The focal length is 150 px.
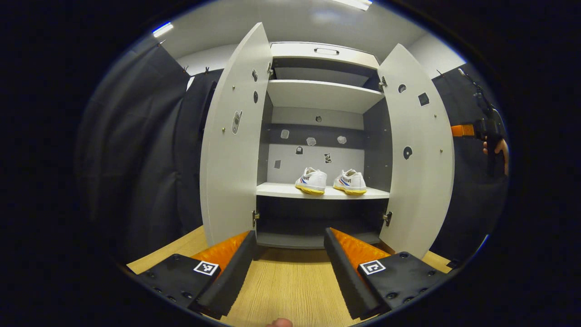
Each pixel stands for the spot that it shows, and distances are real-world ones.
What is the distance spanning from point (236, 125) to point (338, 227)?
1.850 ft

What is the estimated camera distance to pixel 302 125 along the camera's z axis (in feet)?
2.33

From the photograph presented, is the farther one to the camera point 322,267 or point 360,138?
point 360,138

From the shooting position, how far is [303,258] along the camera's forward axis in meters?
0.47

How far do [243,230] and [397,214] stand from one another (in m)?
0.44

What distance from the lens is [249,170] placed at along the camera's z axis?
1.226ft

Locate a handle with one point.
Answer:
(326, 51)

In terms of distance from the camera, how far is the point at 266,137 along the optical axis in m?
0.63

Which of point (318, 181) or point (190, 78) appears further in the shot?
point (190, 78)

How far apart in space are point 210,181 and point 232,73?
22.3cm

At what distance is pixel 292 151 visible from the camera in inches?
28.27

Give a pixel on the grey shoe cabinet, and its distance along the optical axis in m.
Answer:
(324,93), 0.531 m

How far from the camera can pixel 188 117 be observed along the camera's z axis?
0.84 metres

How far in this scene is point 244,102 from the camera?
29.1cm

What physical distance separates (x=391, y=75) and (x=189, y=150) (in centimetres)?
124.7

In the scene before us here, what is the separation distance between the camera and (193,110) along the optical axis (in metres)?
0.87

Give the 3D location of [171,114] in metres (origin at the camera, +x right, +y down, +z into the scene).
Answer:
(-0.867, -0.419, 0.735)

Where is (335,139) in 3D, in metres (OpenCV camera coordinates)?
(0.230, -0.147, 0.706)

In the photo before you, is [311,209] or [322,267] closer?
[322,267]
